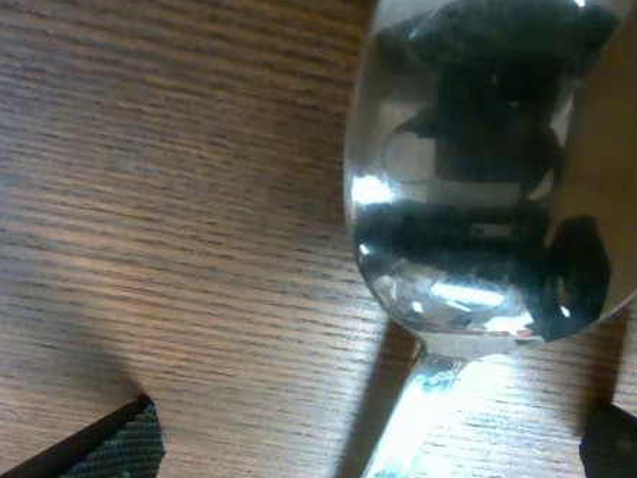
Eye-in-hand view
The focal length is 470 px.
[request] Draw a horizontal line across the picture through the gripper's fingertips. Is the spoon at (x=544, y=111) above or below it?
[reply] above
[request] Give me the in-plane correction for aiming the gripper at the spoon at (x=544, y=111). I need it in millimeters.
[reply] 21 millimetres to the right and 64 millimetres up
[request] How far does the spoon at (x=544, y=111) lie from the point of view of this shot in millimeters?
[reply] 53 millimetres
